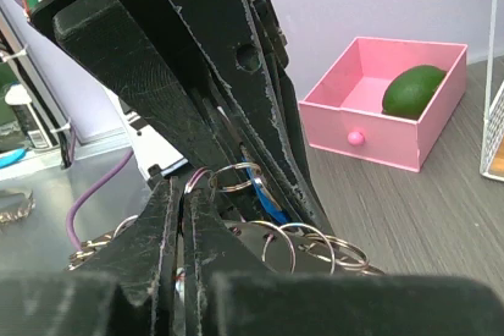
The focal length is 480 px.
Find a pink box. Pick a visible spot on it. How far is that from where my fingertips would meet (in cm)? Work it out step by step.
Where the fingertips would meet: at (180, 196), depth ≈ 14.9 cm
Pink box: at (343, 120), depth ≈ 58.2 cm
Ahead = object depth - fingertip depth = 58.2 - 14.9 = 43.3 cm
Right of the fingertips ≈ 19.0 cm
Down from the fingertips ≈ -4.0 cm
Total distance = sqrt(ahead^2 + right^2 + down^2) = sqrt(43.3^2 + 19.0^2 + (-4.0)^2) = 47.5 cm
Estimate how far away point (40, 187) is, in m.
0.79
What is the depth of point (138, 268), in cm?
8.2
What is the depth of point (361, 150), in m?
0.60
